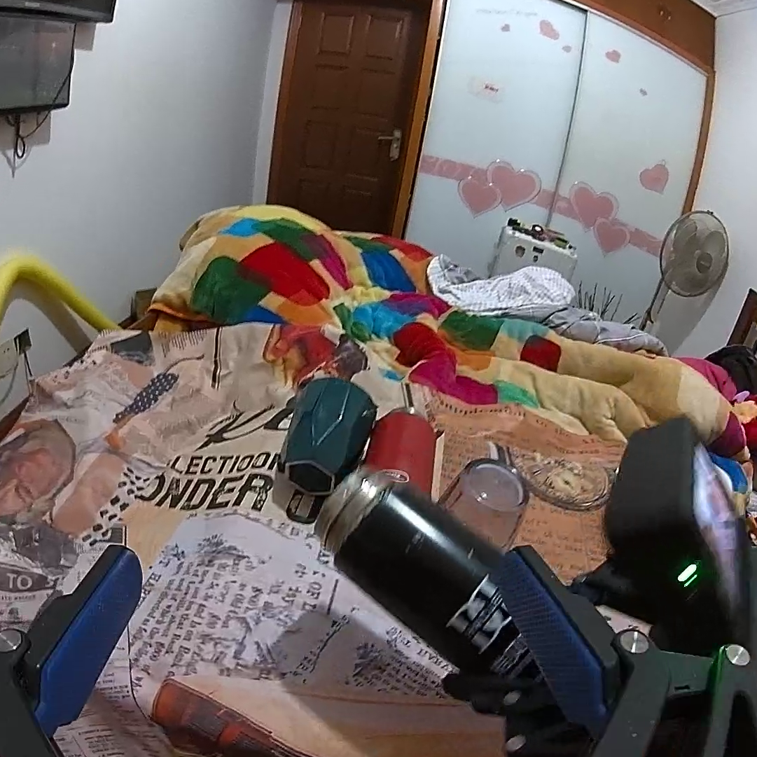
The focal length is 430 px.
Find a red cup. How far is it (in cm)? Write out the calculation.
Position in the image: (405, 442)
Endpoints: (373, 431), (434, 460)
Apparent size = √((434 - 373)² + (460 - 431)²) = 68 px
True size ≈ 5.6 cm
Depth = focal length · true size / apparent size = 430 · 5.6 / 68 = 35.4 cm
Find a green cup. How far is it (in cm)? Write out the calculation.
Position in the image: (328, 446)
Endpoints: (307, 494), (345, 380)
Apparent size = √((345 - 307)² + (494 - 380)²) = 120 px
True size ≈ 10.2 cm
Depth = focal length · true size / apparent size = 430 · 10.2 / 120 = 36.5 cm
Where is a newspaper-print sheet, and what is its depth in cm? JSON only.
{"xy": [216, 593], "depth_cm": 27.9}
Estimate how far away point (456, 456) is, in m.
0.408
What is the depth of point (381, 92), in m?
2.000
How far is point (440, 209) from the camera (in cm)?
187.7
